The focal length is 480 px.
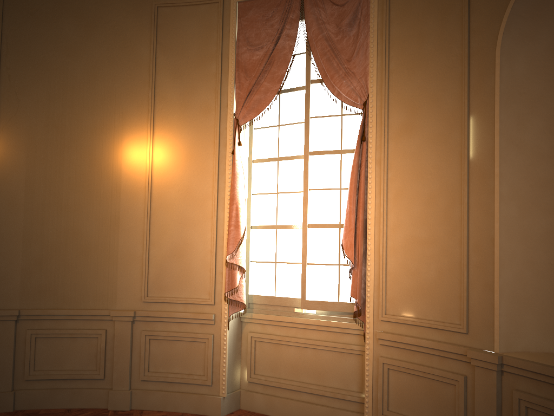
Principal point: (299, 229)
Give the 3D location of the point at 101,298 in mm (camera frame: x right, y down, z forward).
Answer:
(-1824, 631, 4425)

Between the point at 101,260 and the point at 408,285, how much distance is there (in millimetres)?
2809

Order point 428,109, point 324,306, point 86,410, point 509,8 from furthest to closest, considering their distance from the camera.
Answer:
point 86,410 → point 324,306 → point 428,109 → point 509,8

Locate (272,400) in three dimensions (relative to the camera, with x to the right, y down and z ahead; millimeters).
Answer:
(-232, 1502, 4248)

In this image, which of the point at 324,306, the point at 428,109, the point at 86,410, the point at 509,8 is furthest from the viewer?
the point at 86,410

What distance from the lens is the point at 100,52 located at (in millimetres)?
4529

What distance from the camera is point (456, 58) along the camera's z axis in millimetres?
3159

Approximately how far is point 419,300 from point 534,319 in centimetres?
73

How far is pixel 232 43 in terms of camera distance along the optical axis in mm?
4370

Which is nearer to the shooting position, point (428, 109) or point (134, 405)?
point (428, 109)

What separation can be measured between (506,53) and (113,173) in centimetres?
343

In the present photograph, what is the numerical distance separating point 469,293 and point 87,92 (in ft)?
12.5

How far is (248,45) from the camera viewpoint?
4252 millimetres

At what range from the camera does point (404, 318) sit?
336 centimetres

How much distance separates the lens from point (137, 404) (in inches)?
171

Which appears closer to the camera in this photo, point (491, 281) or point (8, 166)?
point (491, 281)

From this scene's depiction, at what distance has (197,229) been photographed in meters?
4.38

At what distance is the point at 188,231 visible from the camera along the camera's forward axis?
4.40 metres

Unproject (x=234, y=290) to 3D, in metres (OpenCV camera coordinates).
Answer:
(-0.56, 0.52, 4.16)

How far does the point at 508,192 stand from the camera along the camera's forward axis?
2878mm

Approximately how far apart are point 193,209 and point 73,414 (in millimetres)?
2068

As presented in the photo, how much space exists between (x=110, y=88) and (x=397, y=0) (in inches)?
107
